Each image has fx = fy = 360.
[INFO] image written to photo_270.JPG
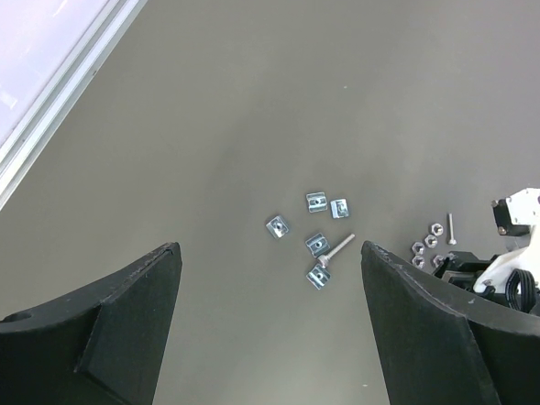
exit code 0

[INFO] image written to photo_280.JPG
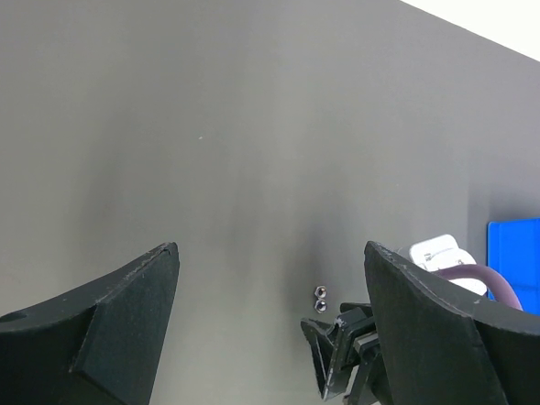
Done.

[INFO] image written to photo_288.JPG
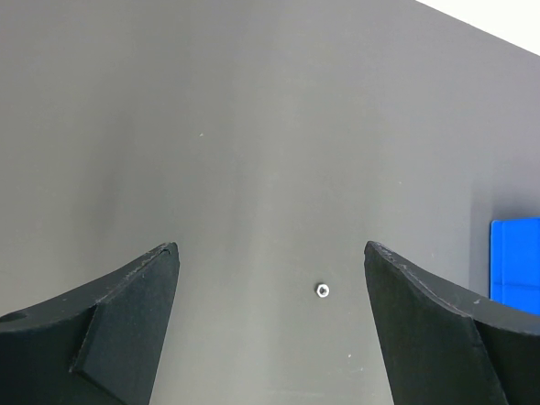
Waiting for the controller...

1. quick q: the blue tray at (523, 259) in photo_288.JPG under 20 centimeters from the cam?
nope
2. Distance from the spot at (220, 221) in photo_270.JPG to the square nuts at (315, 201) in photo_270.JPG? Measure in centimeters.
10.3 centimeters
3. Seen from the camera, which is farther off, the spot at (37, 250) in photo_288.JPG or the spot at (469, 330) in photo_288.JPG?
the spot at (37, 250) in photo_288.JPG
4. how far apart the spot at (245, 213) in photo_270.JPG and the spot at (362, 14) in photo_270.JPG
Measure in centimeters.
28.6 centimeters
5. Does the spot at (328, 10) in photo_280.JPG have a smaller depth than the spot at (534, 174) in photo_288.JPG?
yep
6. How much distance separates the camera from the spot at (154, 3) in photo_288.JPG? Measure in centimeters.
37.4 centimeters
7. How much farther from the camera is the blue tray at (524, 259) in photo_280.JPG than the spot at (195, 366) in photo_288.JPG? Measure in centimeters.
9.6 centimeters
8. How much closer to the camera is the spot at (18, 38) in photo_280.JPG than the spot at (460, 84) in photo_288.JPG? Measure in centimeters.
17.1 centimeters
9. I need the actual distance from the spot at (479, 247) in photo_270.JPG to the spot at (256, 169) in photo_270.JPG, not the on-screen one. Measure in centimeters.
26.5 centimeters
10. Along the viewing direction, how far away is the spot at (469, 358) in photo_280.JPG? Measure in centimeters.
6.9 centimeters
